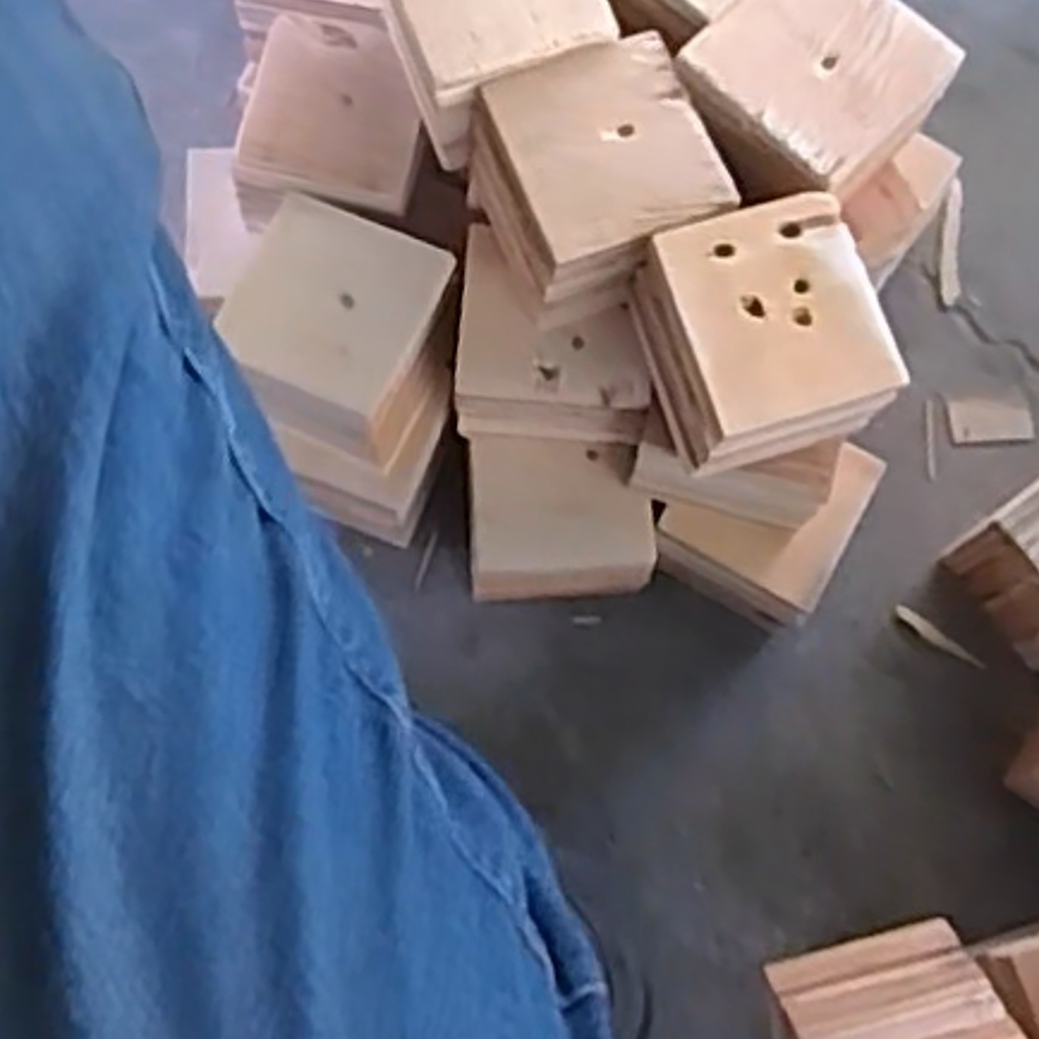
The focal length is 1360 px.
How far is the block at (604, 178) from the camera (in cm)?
60.9
